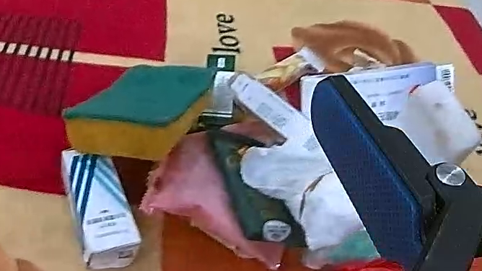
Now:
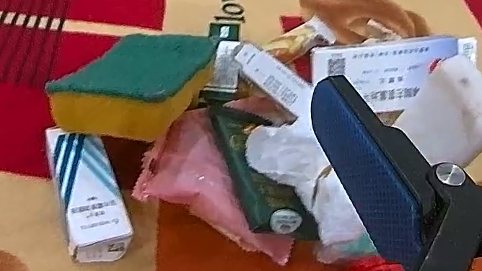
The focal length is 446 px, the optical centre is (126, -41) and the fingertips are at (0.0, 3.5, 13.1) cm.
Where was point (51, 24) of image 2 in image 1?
[62, 56]
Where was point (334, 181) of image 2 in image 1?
[320, 193]
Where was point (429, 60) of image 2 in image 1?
[409, 86]
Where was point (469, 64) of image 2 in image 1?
[445, 89]
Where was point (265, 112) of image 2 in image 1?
[257, 135]
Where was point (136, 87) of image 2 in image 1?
[142, 113]
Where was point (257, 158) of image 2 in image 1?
[250, 175]
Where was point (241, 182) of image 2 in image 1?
[236, 197]
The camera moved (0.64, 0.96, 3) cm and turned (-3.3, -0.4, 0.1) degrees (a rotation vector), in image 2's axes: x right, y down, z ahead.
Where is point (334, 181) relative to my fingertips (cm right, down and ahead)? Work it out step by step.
In image 1: (320, 193)
Lens distortion: too large to triangulate
Estimated depth ≈ 17.0 cm
Right of the camera ≈ 9.6 cm
Down from the camera ≈ 10.2 cm
Offset = (right, down, depth) - fingertips = (9.6, 10.2, 17.0) - (0.0, 3.5, 13.1) = (9.6, 6.7, 3.9) cm
Between the fingers? no
